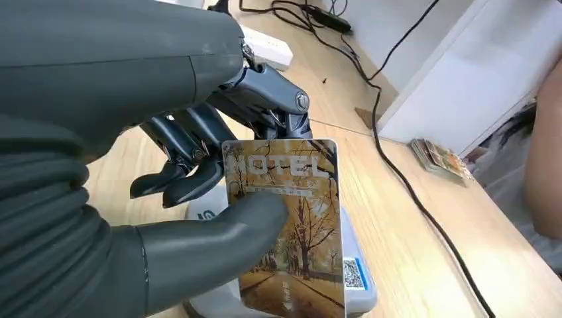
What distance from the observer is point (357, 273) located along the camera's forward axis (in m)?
0.18

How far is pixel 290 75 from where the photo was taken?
409 mm

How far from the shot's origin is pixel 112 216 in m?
0.17

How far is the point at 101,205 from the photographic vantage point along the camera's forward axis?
17.3cm
